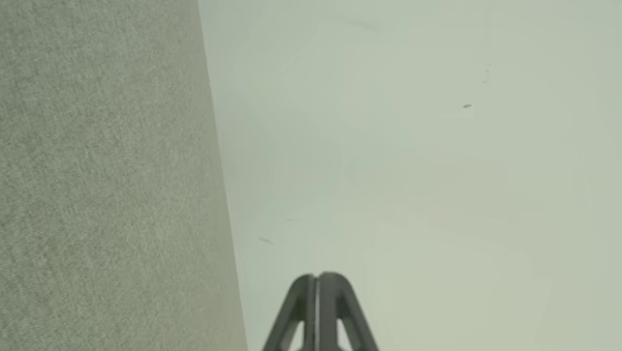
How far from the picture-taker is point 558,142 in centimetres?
39.5

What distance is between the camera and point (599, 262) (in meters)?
0.396

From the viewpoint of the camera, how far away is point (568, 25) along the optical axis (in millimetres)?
390

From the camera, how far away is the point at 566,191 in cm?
40.3

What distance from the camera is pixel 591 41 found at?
385 mm

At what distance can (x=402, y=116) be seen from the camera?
422mm

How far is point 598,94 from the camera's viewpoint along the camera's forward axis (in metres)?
0.382

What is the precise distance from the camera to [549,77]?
39.7cm

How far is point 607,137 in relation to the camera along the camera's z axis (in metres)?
0.386
